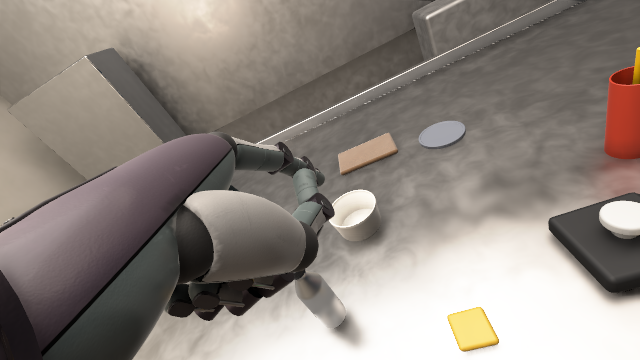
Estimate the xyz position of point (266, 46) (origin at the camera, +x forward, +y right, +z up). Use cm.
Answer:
(171.5, -32.0, 80.0)

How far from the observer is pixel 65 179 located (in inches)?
81.52

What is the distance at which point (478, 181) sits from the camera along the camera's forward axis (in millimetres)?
603

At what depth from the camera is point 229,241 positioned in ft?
0.270

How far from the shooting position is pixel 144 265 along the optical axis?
0.062 meters

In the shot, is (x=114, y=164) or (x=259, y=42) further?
(x=114, y=164)

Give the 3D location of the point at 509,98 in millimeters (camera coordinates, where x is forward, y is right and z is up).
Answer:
(772, 511, 220)

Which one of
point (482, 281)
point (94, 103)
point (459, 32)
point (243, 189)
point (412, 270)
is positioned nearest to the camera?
point (482, 281)

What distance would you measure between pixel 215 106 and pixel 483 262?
185.1 cm

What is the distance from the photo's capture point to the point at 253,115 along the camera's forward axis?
2.029m

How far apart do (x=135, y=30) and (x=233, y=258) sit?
6.847ft

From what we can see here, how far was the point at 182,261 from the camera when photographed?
7.5cm

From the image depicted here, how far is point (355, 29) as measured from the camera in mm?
1670

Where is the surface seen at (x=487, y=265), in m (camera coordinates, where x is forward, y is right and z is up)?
(0.462, 0.270, -0.138)

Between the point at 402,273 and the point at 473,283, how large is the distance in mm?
115

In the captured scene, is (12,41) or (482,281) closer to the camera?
(482,281)

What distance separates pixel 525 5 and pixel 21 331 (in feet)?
6.001

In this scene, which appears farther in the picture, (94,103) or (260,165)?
(94,103)

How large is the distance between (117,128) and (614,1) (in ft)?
7.513

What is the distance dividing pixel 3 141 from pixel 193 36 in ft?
4.617

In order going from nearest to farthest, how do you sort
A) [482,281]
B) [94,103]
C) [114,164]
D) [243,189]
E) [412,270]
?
[482,281] < [412,270] < [243,189] < [94,103] < [114,164]

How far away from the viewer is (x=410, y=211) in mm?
626

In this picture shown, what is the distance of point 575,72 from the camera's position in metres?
0.729
